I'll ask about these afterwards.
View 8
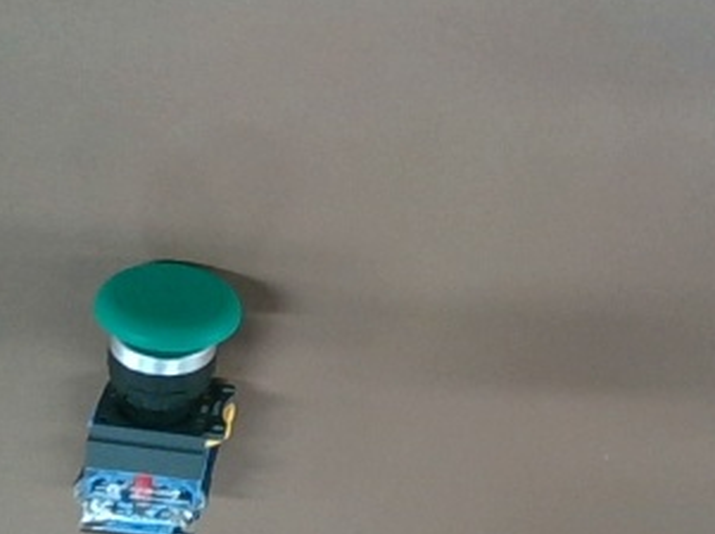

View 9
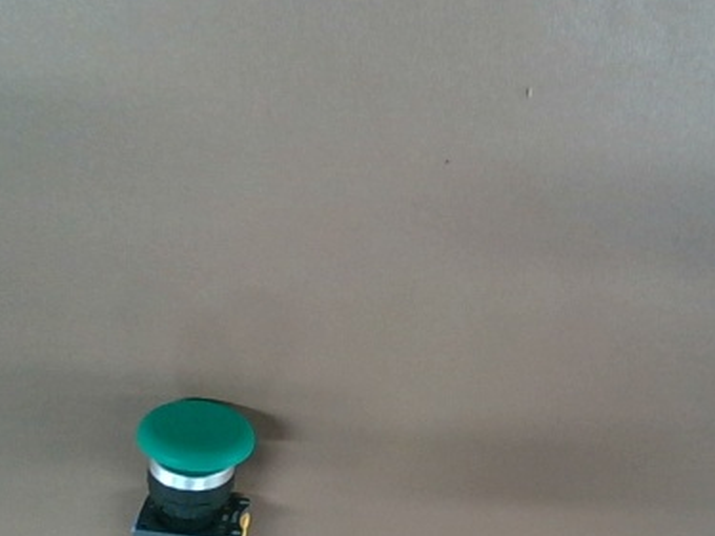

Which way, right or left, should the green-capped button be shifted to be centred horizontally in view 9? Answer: right
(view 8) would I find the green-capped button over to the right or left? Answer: left
